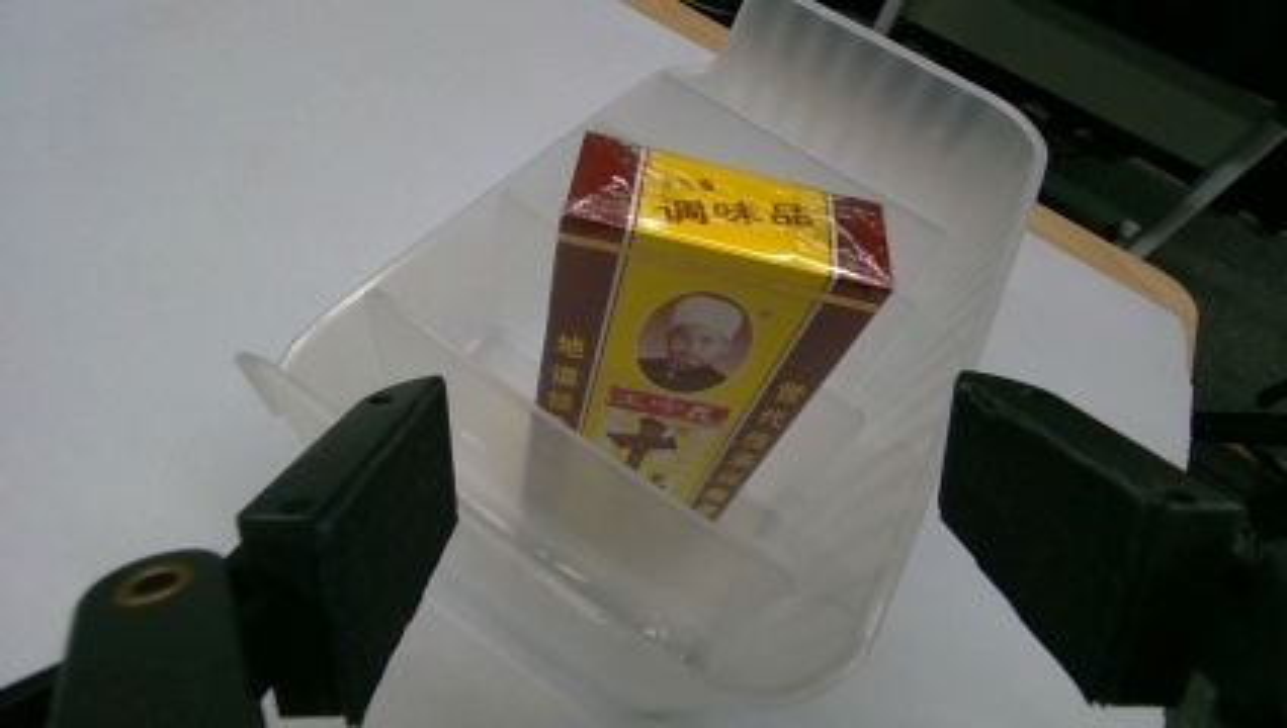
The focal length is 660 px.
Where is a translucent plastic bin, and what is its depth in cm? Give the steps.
Position in the image: (681, 611)
Edge pixels: (438, 590), (1043, 167)
Span in the image = √((1043 - 438)² + (590 - 167)²) = 738 px
Actual span ≈ 23.3 cm
Distance from the camera = focal length × actual span / span in the image = 660 × 23.3 / 738 = 20.8 cm
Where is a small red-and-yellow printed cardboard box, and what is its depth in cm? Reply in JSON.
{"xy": [720, 286], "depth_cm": 11.9}
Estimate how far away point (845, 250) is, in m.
0.118
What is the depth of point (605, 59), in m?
0.369
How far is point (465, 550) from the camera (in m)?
0.155
